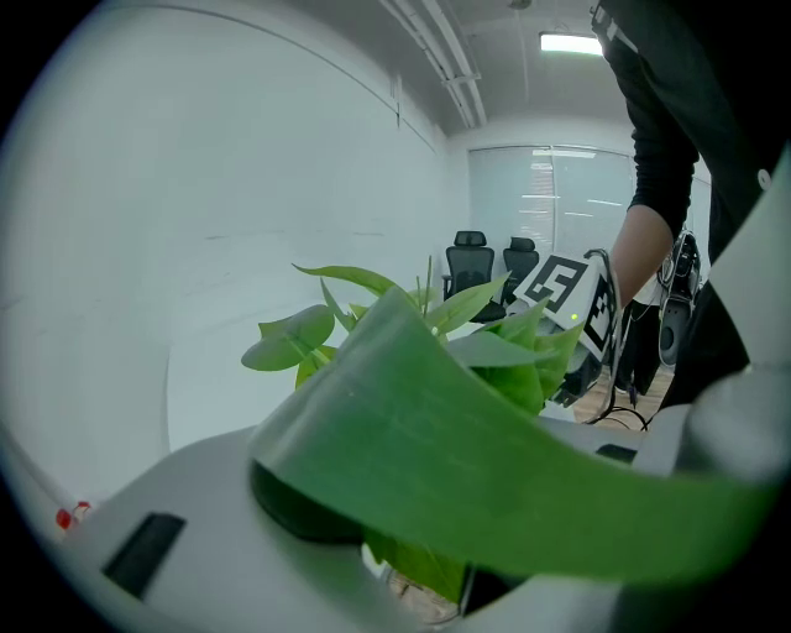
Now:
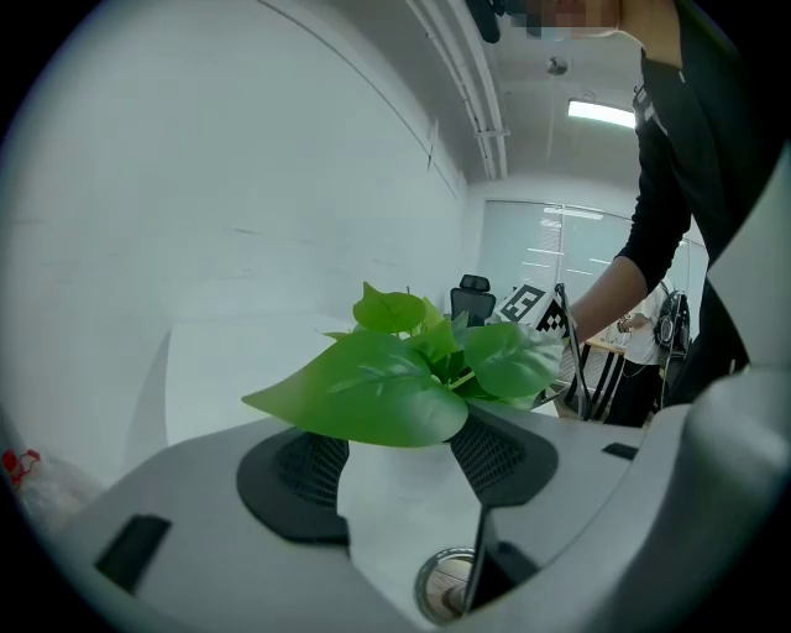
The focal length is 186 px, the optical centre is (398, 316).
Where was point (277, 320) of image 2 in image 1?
[269, 316]
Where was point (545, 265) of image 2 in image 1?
[542, 211]
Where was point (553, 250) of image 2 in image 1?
[547, 194]
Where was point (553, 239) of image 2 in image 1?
[545, 182]
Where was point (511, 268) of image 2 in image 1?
[506, 218]
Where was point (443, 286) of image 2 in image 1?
[437, 247]
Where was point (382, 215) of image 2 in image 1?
[356, 185]
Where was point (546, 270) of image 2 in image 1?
[543, 215]
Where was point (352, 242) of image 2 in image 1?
[330, 220]
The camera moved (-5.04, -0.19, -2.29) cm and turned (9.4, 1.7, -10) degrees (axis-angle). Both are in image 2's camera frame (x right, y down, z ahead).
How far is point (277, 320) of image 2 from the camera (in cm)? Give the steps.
In image 1: (269, 316)
Lens distortion: too large to triangulate
Depth by eye ≈ 62.7 cm
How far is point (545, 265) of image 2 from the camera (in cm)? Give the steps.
In image 1: (542, 211)
Lens distortion: too large to triangulate
Depth by eye ≈ 209.3 cm
